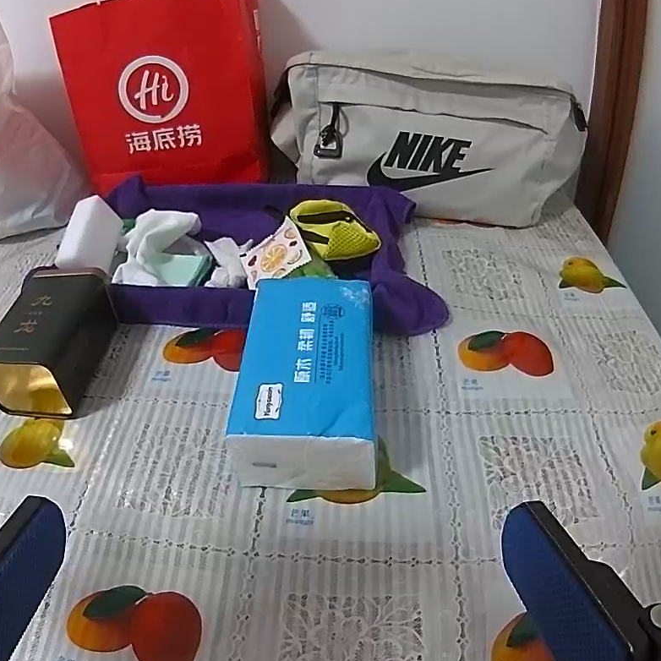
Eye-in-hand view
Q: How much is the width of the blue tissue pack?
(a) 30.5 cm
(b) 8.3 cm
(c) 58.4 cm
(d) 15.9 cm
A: b
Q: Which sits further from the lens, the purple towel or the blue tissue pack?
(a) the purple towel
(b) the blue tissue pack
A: a
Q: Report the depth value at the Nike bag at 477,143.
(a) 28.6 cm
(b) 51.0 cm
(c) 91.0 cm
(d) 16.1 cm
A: b
